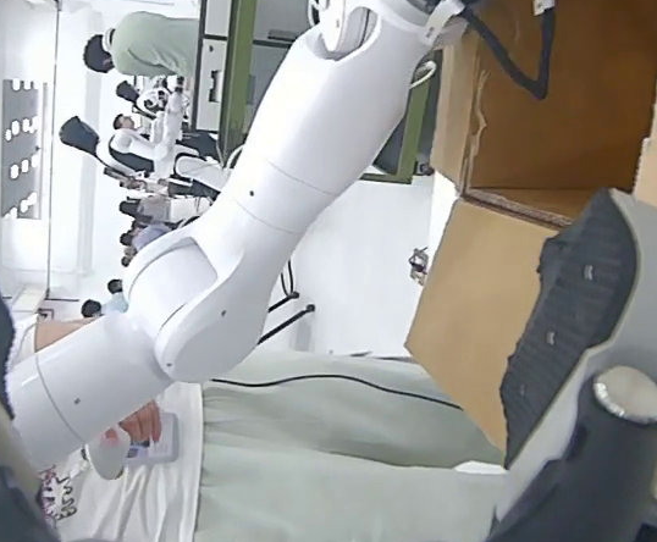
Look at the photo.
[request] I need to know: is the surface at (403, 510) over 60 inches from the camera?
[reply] no
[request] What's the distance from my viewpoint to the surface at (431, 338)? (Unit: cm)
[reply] approximately 43.5 centimeters
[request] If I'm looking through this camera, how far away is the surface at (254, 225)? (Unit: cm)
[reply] approximately 46.8 centimeters
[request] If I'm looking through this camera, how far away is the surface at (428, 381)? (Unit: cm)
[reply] approximately 98.2 centimeters
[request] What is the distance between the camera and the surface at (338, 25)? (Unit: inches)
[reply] approximately 15.0 inches
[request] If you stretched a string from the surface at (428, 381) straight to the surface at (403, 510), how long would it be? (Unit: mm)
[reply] approximately 204 millimeters
